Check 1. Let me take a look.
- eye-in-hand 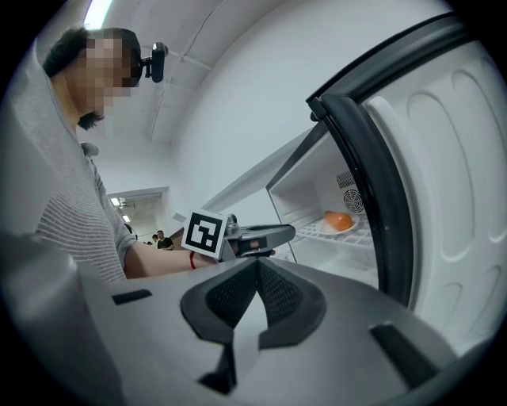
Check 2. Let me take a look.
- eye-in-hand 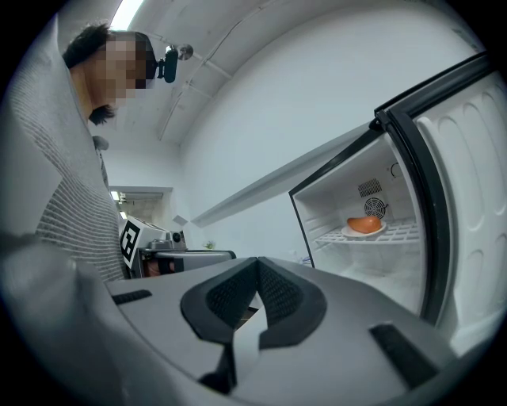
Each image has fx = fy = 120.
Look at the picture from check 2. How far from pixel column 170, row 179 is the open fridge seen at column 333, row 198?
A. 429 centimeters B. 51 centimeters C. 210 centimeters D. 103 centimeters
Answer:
C
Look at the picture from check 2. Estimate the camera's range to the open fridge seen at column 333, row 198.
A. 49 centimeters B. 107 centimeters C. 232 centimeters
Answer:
A
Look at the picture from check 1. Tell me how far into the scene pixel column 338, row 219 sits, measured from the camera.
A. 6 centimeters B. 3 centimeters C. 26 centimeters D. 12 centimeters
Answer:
C
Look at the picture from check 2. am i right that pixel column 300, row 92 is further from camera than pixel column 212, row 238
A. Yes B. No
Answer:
B
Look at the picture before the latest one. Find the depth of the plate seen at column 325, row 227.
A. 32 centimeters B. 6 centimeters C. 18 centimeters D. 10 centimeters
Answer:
A
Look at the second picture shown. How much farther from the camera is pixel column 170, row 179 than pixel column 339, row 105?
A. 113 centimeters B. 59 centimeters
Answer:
A
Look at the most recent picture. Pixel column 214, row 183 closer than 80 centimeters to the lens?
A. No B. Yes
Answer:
A
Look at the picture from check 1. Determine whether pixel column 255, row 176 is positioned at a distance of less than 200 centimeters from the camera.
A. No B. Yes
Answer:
B
